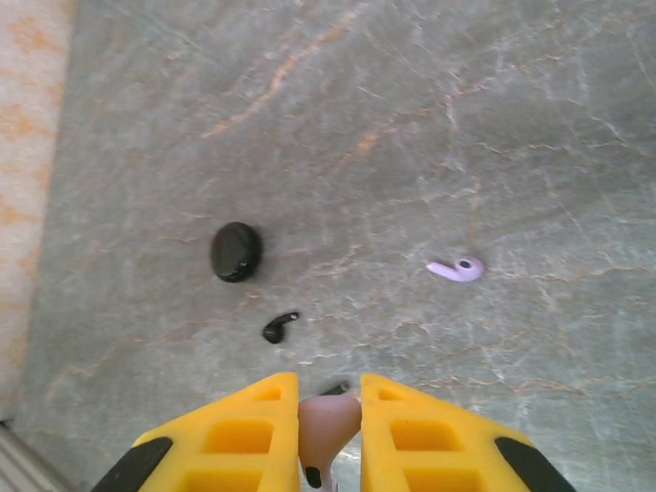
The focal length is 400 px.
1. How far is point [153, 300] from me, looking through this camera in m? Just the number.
0.404
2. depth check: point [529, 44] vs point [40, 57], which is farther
point [40, 57]
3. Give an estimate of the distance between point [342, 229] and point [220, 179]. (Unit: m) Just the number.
0.144
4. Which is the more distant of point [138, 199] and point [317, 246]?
point [138, 199]
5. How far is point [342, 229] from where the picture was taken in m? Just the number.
0.283
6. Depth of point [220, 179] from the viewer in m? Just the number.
0.365
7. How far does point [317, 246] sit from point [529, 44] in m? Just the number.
0.181
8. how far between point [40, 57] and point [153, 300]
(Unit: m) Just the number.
0.519
